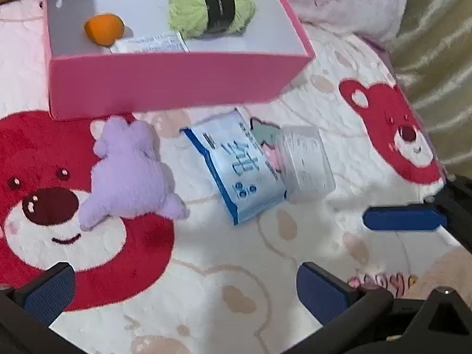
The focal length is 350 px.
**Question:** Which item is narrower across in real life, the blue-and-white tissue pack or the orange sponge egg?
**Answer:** the orange sponge egg

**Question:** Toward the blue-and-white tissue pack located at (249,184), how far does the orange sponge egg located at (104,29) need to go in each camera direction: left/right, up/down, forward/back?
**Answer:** 6 in to the right, 7 in down, 0 in back

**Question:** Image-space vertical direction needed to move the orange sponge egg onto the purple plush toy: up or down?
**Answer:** down

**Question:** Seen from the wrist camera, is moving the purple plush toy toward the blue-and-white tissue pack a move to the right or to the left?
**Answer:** right

